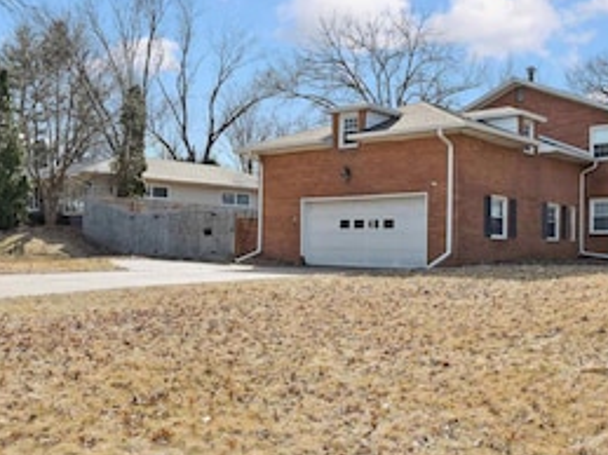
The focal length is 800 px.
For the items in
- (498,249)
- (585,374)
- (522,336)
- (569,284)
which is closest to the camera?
(585,374)

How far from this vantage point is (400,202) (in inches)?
854

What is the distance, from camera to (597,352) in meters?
7.57

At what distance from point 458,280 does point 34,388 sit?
30.0ft

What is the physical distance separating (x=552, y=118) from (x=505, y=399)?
23.6 meters

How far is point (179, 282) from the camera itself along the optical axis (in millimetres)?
15605

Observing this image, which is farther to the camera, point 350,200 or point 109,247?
point 109,247

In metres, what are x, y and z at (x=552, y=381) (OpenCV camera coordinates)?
(2.12, 1.29, 6.76)

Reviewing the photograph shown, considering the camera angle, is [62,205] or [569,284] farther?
[62,205]

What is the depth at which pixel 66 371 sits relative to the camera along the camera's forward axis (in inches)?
286

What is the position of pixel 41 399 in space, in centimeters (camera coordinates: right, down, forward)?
(-197, 129, 641)

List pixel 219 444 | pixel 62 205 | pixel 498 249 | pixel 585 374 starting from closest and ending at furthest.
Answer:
pixel 219 444, pixel 585 374, pixel 498 249, pixel 62 205

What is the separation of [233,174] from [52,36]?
1059 centimetres

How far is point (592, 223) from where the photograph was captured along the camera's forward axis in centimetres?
2707

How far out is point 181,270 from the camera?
20.0m

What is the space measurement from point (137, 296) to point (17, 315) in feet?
8.47

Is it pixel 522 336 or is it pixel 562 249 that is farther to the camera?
pixel 562 249

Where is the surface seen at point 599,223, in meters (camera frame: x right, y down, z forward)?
(10.24, -0.13, 26.92)

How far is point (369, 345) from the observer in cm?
822

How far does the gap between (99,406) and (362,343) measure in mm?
2967

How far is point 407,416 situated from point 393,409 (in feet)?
0.65

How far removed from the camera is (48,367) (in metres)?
7.44

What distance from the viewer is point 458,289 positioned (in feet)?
41.8
